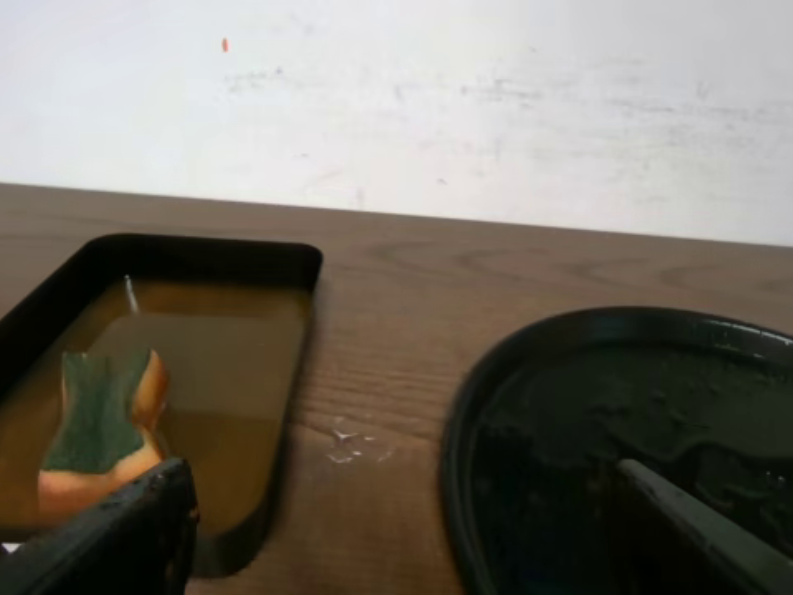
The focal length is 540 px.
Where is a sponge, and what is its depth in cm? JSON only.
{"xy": [104, 452], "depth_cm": 26.5}
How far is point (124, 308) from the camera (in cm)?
41.5
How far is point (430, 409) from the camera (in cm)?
34.9
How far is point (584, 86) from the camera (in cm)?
53.9
